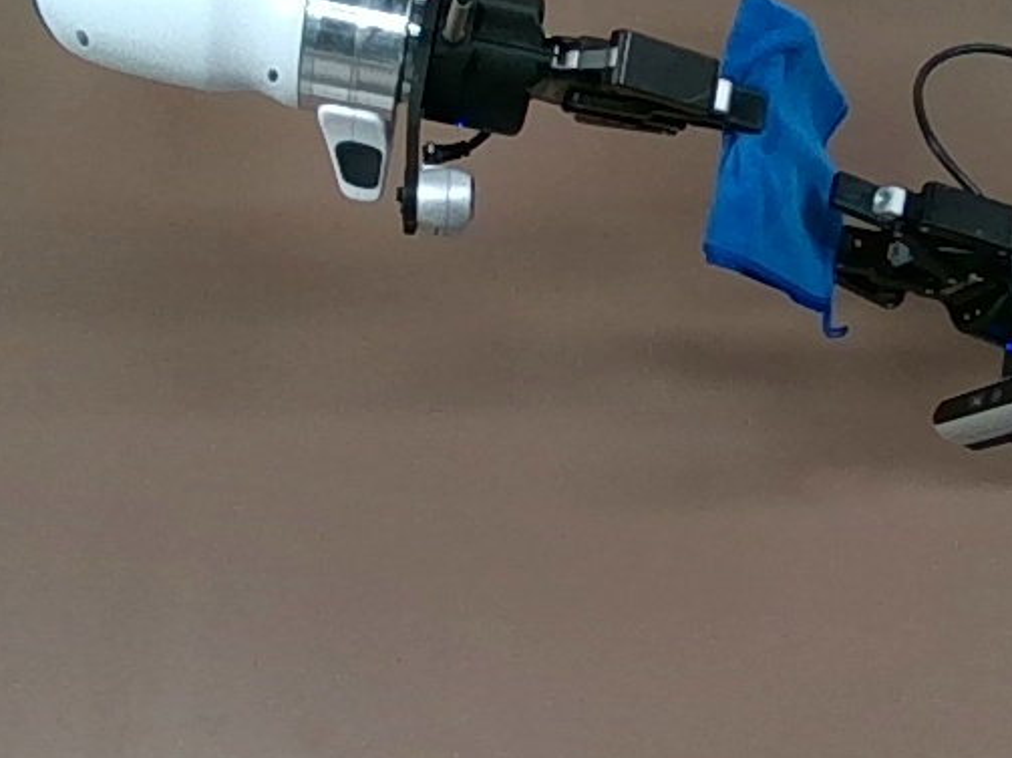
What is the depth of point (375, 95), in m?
0.63
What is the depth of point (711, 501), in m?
1.10
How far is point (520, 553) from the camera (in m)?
1.10
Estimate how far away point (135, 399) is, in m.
1.15
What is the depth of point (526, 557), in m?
1.09
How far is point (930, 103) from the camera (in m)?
1.23
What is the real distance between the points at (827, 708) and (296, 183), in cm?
66.8
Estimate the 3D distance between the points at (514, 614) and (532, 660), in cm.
4.1
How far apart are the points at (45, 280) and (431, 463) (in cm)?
40.1
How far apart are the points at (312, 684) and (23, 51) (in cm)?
69.4
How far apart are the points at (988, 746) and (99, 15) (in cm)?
81.0
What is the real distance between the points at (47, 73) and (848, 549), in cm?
87.8
